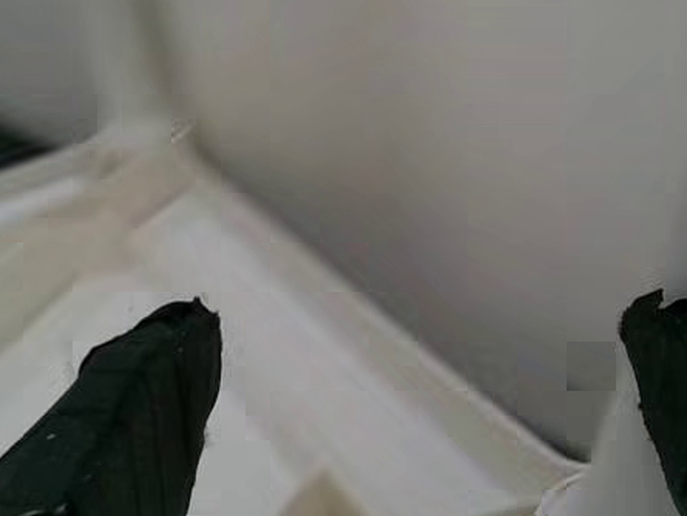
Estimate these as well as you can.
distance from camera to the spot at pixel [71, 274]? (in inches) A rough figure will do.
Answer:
Maybe 11 inches.
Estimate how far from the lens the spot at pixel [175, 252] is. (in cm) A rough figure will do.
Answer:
It's about 29 centimeters away.
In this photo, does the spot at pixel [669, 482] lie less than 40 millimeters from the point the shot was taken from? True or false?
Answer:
false
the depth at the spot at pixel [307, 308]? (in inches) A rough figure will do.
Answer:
About 10 inches from the camera.
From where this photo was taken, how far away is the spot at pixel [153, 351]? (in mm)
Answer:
Roughly 82 millimeters from the viewpoint.
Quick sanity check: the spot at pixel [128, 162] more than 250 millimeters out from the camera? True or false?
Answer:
true
